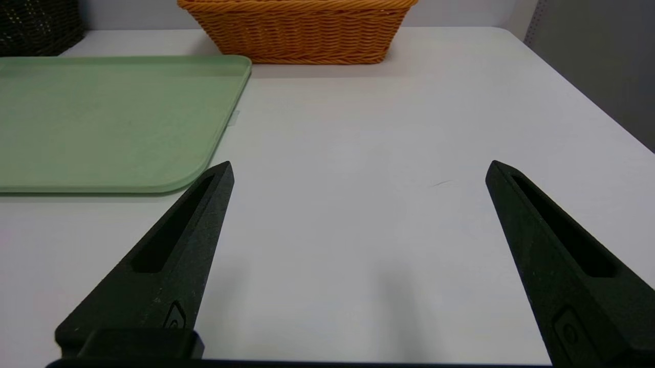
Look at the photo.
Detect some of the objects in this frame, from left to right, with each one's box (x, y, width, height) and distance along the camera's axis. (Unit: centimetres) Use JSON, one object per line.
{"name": "green tray", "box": [0, 56, 251, 137], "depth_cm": 33.5}
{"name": "orange wicker basket", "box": [178, 0, 240, 64], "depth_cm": 40.7}

